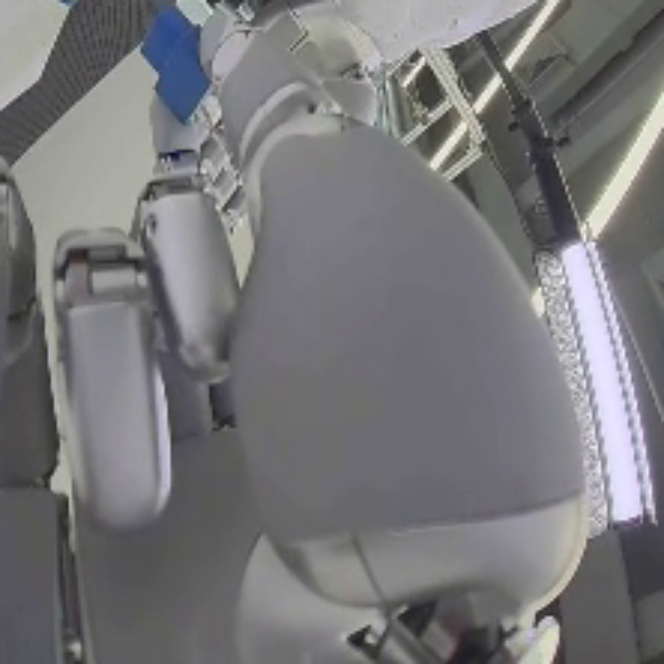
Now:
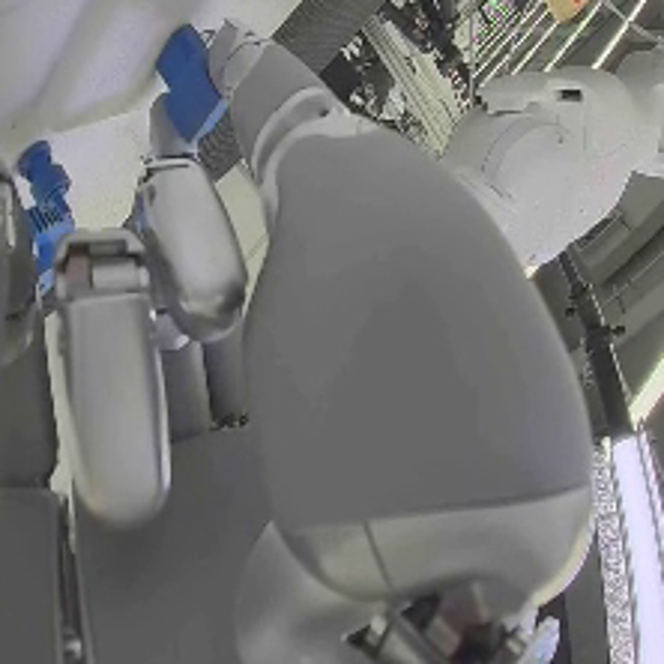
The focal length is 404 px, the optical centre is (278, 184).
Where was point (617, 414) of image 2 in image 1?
[564, 222]
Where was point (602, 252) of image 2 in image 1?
[548, 88]
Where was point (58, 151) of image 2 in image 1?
out of view
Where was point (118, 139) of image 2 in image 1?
out of view
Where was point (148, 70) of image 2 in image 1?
out of view
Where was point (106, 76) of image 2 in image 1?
out of view
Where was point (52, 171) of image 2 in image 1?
out of view
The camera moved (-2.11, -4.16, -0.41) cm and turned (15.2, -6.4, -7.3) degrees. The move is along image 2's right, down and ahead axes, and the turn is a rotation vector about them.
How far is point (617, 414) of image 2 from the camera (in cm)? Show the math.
Same point in image 1: (564, 222)
Lens distortion: too large to triangulate
Depth ≈ 47.2 cm
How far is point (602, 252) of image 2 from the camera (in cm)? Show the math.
Same point in image 1: (548, 88)
Lens distortion: too large to triangulate
Depth ≈ 286.7 cm
